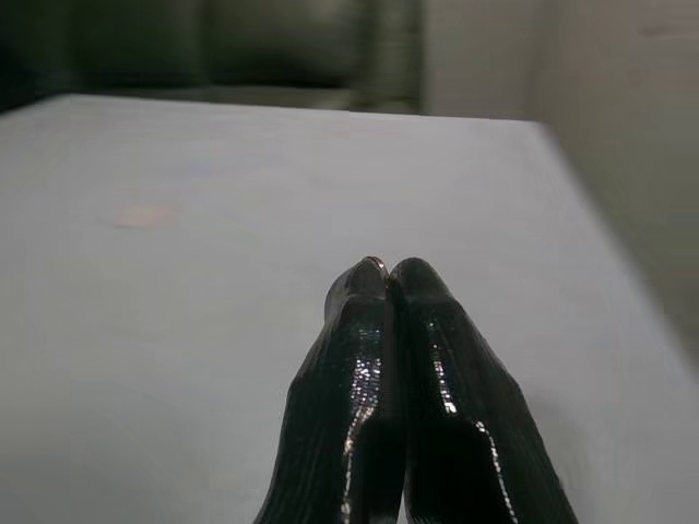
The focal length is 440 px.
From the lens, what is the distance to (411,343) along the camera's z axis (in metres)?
0.068

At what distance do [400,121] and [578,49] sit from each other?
381 mm

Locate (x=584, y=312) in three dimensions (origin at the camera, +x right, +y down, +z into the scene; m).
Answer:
(0.133, 0.032, 0.249)

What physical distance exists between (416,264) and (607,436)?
143 millimetres

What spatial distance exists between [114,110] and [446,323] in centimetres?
100.2

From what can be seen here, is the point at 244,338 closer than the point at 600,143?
Yes

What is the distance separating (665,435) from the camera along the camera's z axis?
0.180 m

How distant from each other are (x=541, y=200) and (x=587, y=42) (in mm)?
630

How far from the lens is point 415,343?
0.221ft

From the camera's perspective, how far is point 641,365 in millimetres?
214

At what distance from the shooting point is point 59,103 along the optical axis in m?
0.917

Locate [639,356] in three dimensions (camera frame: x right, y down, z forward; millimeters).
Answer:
(144, 50, 219)

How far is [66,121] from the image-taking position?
839 mm

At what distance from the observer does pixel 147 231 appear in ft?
1.086

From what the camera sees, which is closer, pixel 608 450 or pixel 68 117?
pixel 608 450

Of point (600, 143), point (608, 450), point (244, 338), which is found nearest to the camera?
point (608, 450)

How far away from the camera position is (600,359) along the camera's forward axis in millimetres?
217

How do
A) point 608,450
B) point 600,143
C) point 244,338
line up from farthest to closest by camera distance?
point 600,143 → point 244,338 → point 608,450

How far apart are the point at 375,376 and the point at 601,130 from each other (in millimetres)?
912

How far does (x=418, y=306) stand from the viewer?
73 mm

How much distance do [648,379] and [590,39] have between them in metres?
0.827

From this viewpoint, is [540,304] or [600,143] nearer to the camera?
[540,304]

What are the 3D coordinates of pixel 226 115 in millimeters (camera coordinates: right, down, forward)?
(-240, -274, 859)
